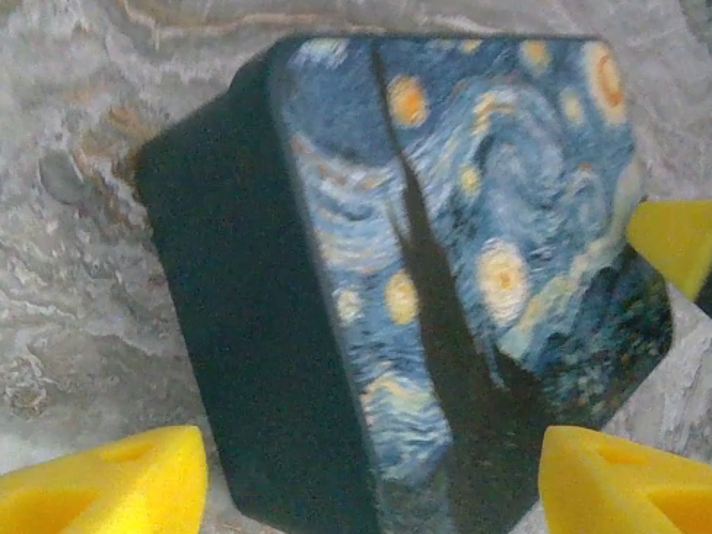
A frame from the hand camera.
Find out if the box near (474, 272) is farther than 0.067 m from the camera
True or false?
True

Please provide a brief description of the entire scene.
A dark box with a painted lid, showing a swirling blue night sky with yellow stars and a dark cypress tree, rests on a grey, marble-patterned surface. Yellow gripper fingers are visible at the lower left, the lower right and the right side of the view.

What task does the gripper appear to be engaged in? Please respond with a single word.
Grasping

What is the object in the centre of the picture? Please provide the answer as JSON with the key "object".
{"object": "box"}

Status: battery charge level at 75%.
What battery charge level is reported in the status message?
75%

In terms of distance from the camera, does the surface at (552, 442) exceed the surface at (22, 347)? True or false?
False

